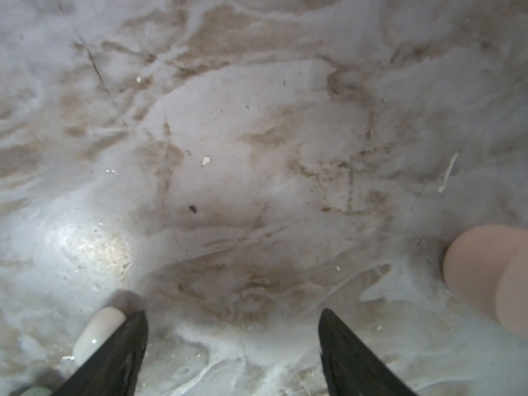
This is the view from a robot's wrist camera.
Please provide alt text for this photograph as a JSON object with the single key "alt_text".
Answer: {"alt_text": "A marbled grey and brown surface scattered with small specks, with two dark gripper fingers at the bottom, a small white rounded object at the lower left and a pinkish-beige rounded object at the right."}
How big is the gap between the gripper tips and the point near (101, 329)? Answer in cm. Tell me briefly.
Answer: 5.6 cm from the fingertips.
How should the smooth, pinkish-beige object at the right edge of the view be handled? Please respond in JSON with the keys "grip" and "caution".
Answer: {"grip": "Approach slowly and close gently around its rounded sides.", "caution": "Use light force, as its material and contents are not evident."}
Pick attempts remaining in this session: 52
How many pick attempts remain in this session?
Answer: There are 52 pick attempts remaining in this session.
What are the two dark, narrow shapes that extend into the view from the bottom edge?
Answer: Gripper fingers
